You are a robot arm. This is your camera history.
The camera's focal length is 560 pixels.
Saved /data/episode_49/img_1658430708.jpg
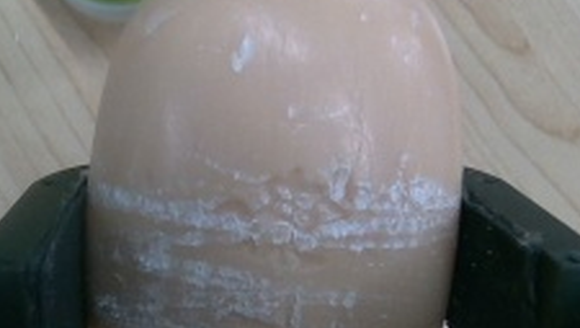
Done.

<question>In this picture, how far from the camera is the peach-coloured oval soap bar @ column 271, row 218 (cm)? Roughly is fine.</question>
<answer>7 cm or so.</answer>
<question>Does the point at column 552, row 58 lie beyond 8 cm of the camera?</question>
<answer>Yep</answer>
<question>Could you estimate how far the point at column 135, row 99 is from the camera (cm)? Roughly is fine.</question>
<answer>Estimated at 8 cm.</answer>
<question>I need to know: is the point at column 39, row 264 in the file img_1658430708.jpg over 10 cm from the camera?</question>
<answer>Nope</answer>
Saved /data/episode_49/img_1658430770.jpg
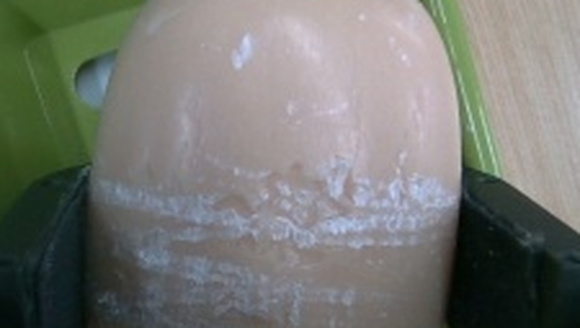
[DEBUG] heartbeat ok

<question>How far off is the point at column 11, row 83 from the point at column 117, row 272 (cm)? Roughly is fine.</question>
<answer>5 cm</answer>
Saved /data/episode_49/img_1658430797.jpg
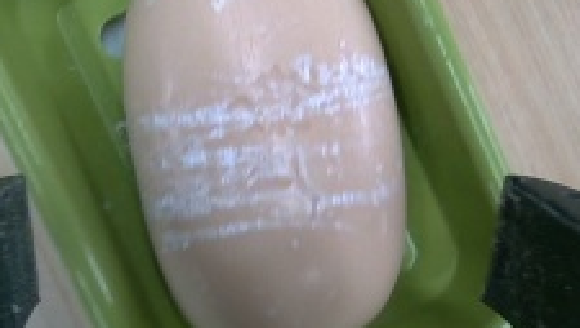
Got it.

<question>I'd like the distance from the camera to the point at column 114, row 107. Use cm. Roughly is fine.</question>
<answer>13 cm, roughly.</answer>
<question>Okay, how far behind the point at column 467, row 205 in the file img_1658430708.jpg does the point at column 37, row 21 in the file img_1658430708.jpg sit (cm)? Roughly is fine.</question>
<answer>It's 7 cm farther away.</answer>
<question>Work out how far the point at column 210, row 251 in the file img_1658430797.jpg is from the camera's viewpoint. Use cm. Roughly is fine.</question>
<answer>11 cm.</answer>
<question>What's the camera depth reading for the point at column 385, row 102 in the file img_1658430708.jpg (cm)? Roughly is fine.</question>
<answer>Its depth is about 8 cm.</answer>
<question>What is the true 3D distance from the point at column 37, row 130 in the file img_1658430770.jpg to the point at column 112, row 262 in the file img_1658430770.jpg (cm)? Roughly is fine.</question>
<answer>Close to 4 cm.</answer>
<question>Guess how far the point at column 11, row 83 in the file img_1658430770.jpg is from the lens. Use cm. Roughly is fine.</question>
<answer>10 cm or so.</answer>
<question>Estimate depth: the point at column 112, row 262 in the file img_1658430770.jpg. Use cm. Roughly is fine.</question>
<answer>That's 8 cm.</answer>
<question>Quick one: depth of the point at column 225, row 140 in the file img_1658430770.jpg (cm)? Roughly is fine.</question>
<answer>It's about 7 cm away.</answer>
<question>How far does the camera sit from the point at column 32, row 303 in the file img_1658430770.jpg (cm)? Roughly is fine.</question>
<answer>Depth: 6 cm.</answer>
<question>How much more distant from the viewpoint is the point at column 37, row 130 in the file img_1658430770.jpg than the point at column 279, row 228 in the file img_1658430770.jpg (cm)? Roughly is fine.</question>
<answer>by 3 cm</answer>
